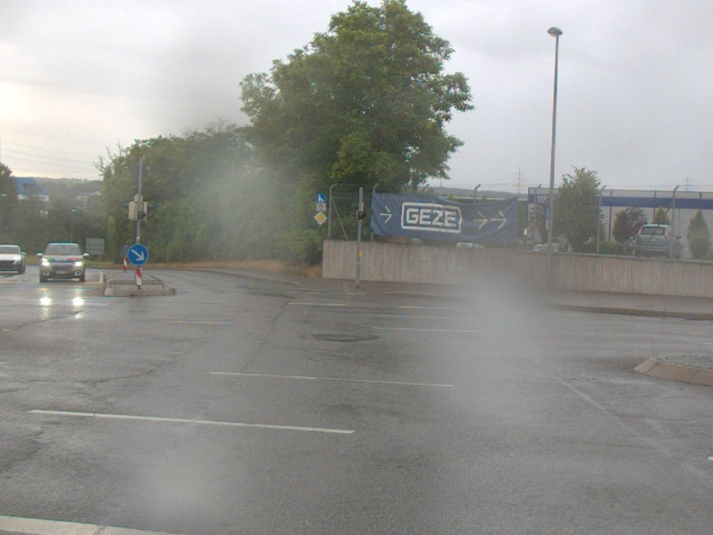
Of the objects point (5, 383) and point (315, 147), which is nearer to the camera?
point (5, 383)

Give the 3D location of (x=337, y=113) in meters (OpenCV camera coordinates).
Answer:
(-0.87, -6.74, 46.23)

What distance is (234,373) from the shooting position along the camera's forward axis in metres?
12.2

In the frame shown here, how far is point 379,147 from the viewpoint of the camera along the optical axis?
143ft

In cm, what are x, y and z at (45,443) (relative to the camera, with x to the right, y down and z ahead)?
(-236, 127, 780)

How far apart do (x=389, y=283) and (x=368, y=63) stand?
9662mm

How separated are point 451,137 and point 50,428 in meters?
34.5

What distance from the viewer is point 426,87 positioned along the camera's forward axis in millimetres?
43412

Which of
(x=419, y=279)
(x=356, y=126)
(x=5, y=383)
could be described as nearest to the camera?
(x=5, y=383)

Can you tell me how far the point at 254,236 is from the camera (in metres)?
61.3

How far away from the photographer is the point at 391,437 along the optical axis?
26.5 ft

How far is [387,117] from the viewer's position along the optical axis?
42059mm

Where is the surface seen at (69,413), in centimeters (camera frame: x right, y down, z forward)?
(-260, 126, 929)

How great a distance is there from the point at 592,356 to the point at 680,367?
5.17 feet

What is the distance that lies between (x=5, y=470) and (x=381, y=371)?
588 centimetres

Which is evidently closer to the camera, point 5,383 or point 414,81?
point 5,383

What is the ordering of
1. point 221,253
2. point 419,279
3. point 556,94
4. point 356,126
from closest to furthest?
point 556,94
point 419,279
point 356,126
point 221,253

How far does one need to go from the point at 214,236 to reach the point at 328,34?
2889 centimetres

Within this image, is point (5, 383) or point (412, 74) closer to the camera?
point (5, 383)

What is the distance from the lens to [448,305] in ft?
83.2

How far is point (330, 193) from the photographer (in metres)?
44.7

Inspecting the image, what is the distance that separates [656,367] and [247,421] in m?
6.03

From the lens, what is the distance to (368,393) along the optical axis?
10.5 meters
